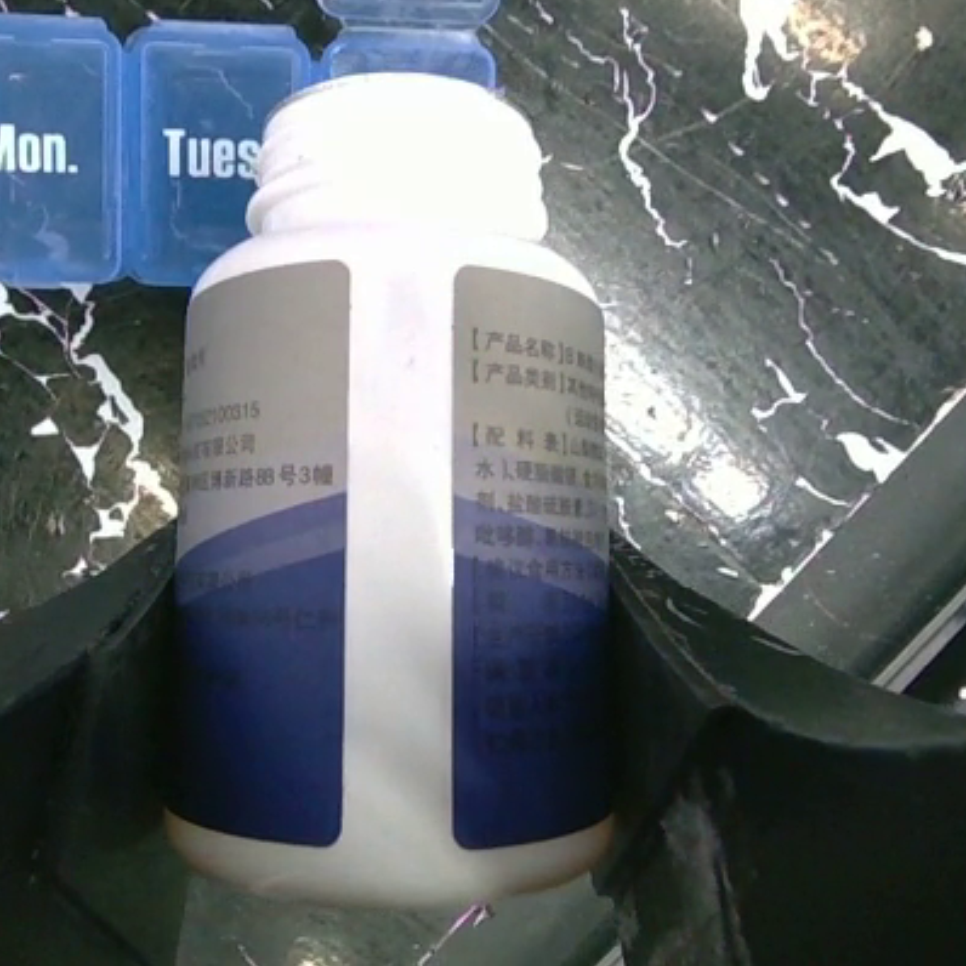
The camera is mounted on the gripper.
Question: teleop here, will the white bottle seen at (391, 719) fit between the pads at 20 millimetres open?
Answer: no

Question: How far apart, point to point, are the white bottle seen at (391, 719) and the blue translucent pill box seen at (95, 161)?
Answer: approx. 97 millimetres

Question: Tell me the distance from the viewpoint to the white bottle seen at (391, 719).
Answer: approx. 87 millimetres

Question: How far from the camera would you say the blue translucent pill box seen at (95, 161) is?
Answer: approx. 142 millimetres

